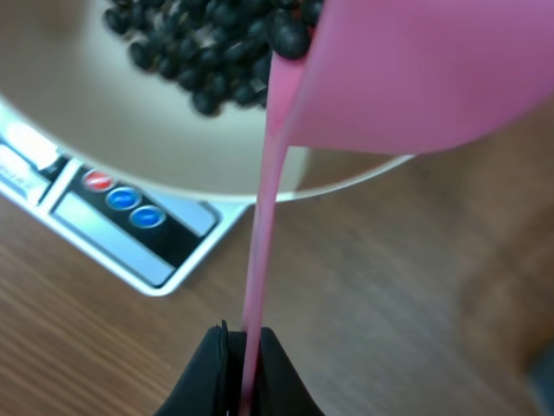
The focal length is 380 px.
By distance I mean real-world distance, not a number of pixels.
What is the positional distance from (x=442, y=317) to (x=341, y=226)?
86 millimetres

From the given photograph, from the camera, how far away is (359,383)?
0.24m

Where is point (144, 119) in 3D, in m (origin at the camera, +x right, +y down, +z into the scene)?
(-0.047, -0.031, 0.132)

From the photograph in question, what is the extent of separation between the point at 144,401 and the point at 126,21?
21.3 centimetres

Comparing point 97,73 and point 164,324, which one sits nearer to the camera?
point 97,73

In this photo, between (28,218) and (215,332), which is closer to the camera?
(215,332)

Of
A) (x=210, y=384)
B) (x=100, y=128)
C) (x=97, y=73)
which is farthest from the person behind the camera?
(x=97, y=73)

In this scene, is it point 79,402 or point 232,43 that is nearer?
point 232,43

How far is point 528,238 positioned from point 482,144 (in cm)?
6.4

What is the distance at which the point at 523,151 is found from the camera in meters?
0.21

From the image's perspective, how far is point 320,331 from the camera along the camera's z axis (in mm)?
231

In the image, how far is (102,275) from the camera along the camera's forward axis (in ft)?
0.68

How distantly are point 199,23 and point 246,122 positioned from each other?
0.04 meters

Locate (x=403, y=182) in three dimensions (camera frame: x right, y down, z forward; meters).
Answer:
(0.067, -0.014, 0.212)

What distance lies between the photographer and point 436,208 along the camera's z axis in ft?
0.72

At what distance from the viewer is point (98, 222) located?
0.595 ft

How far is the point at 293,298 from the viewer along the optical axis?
0.22 meters

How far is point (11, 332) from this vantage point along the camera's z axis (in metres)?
0.21

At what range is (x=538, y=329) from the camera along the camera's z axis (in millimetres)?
247

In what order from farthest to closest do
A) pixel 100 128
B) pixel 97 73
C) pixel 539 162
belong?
pixel 539 162
pixel 97 73
pixel 100 128

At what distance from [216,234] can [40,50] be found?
0.350 feet

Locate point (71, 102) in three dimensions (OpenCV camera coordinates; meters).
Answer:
(-0.063, -0.033, 0.112)

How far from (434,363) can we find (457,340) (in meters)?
0.02
